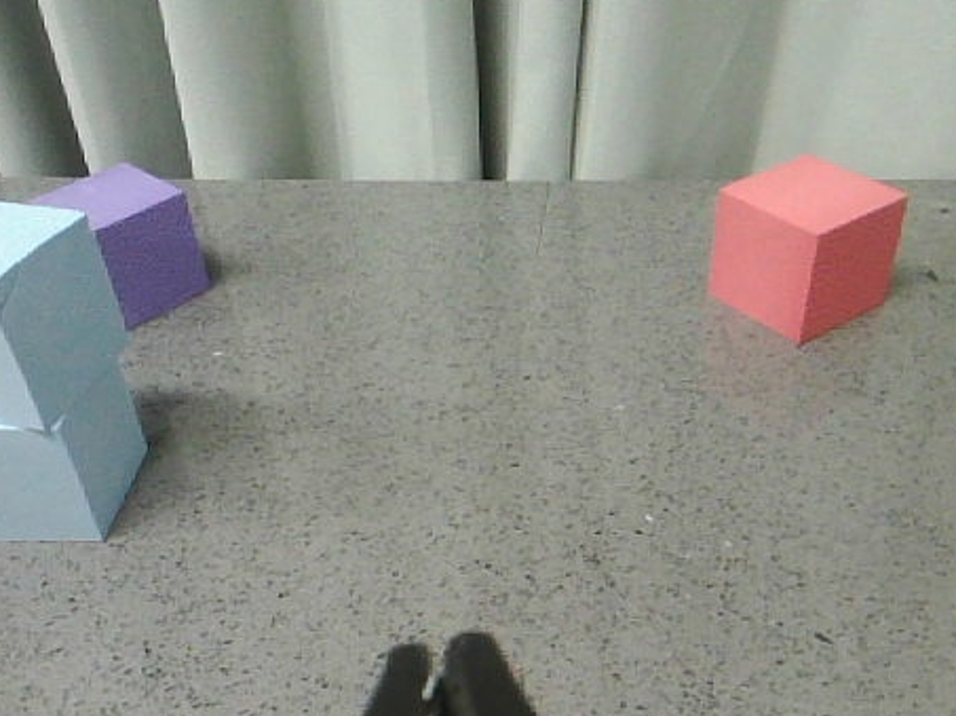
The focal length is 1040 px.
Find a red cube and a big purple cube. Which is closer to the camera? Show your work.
Red cube: pixel (809, 227), depth ~ 46.9 cm
Big purple cube: pixel (138, 214), depth ~ 53.0 cm
Comparison: 46.9 < 53.0
Closer: red cube
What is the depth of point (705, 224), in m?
0.60
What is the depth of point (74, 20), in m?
0.66
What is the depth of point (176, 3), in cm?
63.3
